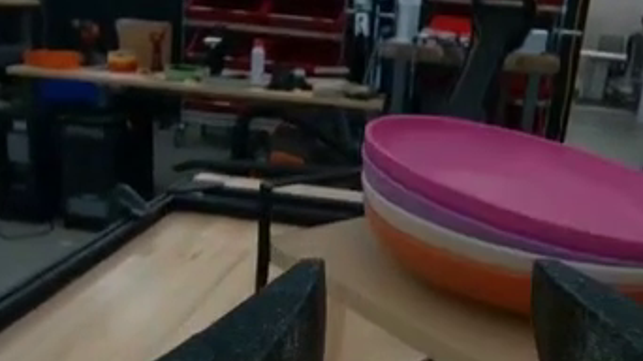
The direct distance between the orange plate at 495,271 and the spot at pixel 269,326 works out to 7.4 inches.
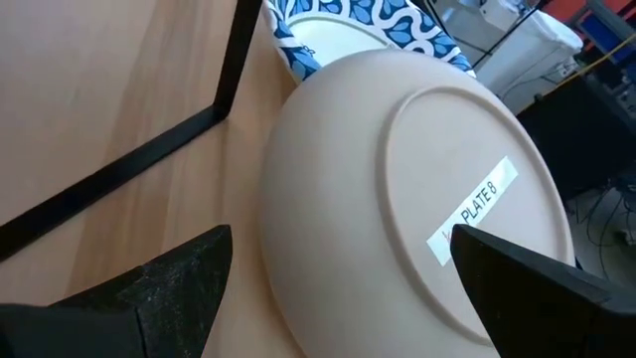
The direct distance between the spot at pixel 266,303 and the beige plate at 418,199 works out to 2.9 inches.
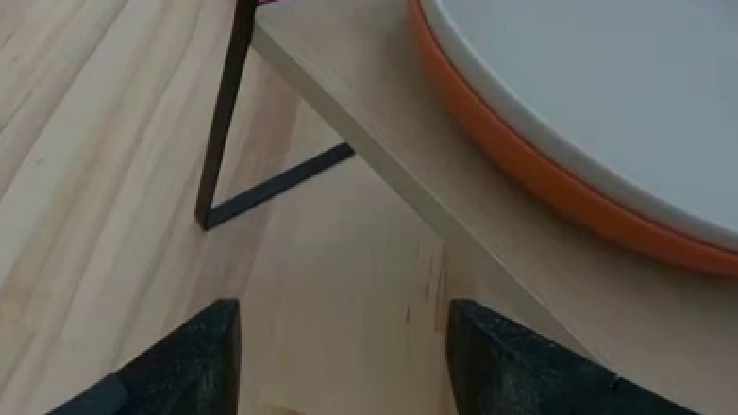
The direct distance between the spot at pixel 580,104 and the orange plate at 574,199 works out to 2.2 inches.
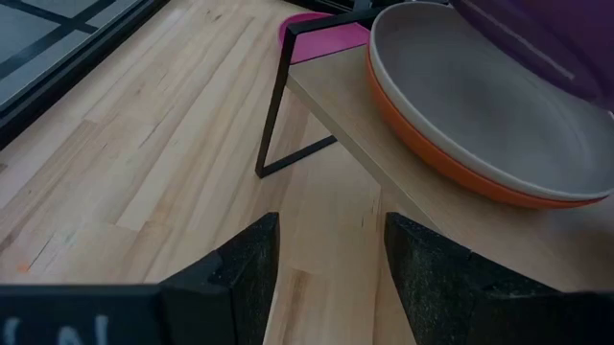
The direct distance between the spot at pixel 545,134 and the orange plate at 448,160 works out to 4.5 inches.
